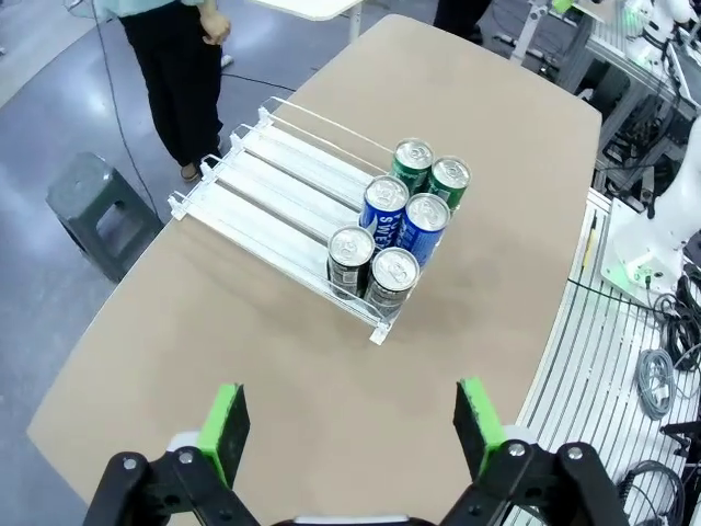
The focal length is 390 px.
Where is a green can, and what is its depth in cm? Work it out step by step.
Pixel: (412, 161)
Endpoints: (393, 162), (430, 171)
Size in the image = √((430 - 393)² + (171 - 162)²) = 38 px
True size ≈ 4.7 cm
Distance from the camera = focal length · true size / size in the image = 390 · 4.7 / 38 = 48.2 cm
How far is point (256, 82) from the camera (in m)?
1.96
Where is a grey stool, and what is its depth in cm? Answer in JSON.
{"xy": [91, 186], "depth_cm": 114.5}
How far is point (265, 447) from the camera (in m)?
0.46
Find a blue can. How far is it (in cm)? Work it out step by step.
Pixel: (427, 214)
Endpoints: (403, 218), (441, 237)
Size in the image = √((441 - 403)² + (237 - 218)²) = 42 px
True size ≈ 5.0 cm
Distance from the camera = focal length · true size / size in the image = 390 · 5.0 / 42 = 46.4 cm
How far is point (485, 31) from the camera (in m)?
2.41
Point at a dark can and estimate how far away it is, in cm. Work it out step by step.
Pixel: (395, 267)
Endpoints: (371, 269), (408, 292)
Size in the image = √((408 - 371)² + (292 - 269)²) = 44 px
True size ≈ 4.8 cm
Distance from the camera = focal length · true size / size in the image = 390 · 4.8 / 44 = 42.5 cm
